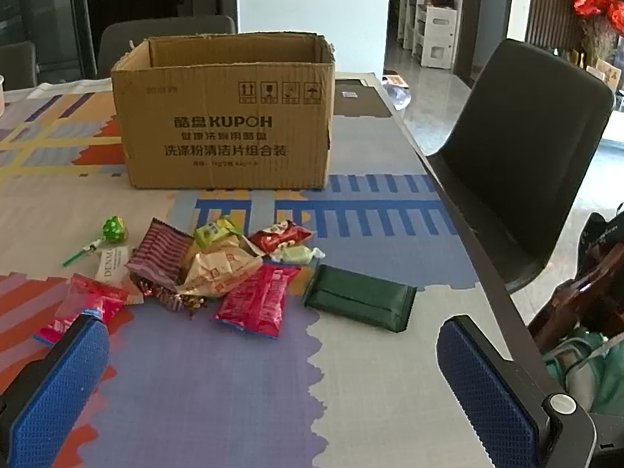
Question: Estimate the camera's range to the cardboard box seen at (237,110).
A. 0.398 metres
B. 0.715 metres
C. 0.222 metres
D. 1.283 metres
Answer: A

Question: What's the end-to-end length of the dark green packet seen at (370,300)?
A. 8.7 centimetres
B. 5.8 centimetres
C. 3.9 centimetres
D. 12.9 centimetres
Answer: A

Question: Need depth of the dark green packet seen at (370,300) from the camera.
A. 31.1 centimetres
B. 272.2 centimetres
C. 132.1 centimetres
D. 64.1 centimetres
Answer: A

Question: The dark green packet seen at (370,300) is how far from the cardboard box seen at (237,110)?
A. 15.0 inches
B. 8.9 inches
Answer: B

